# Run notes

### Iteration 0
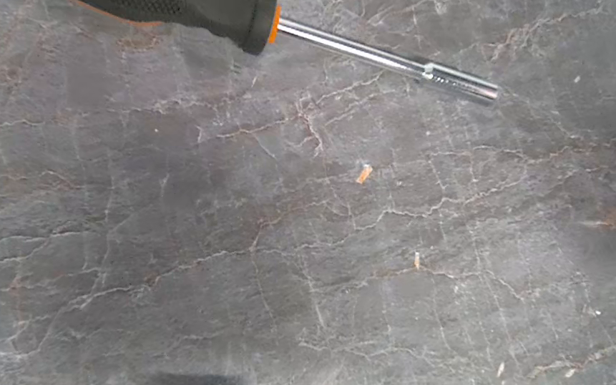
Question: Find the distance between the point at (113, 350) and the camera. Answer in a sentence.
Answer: Its depth is about 15.7 cm.

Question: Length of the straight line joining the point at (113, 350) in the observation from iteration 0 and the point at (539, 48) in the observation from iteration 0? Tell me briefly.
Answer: approx 22.5 cm


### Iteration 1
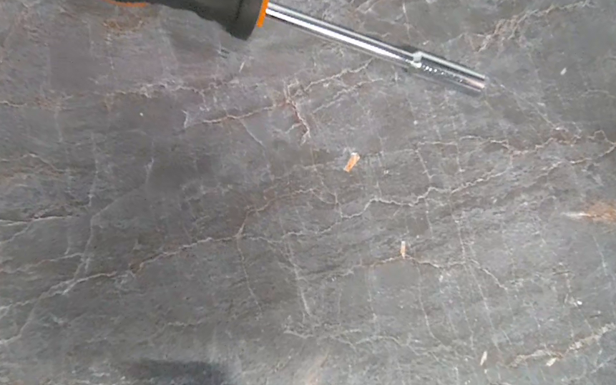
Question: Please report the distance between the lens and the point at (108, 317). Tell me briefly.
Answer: Around 15.7 cm.

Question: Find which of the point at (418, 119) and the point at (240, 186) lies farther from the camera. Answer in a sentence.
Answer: The point at (418, 119) is farther.

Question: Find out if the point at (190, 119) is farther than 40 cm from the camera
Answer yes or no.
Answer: No

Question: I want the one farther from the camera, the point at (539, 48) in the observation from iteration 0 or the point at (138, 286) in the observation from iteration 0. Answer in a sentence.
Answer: The point at (539, 48) in the observation from iteration 0 is more distant.

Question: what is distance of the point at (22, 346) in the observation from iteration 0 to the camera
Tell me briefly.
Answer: Approximately 14.8 cm.

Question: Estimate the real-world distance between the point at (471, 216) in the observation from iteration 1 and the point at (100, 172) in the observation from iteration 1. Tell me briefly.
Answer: Best guess: 15.2 cm.

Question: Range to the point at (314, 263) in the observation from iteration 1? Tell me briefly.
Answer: Somewhere near 18.5 cm.

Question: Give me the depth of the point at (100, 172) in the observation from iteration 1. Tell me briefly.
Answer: Roughly 16.5 cm.

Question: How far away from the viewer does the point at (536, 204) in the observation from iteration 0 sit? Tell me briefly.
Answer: 22.2 cm from the camera.

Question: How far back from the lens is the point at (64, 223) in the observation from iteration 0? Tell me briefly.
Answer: Roughly 16.1 cm from the viewpoint.

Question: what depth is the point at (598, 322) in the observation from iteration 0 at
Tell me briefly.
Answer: 21.9 cm or so.

